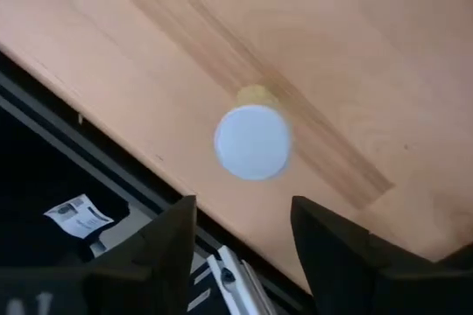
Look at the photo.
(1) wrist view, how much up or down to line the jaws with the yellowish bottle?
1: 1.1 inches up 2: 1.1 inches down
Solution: 1
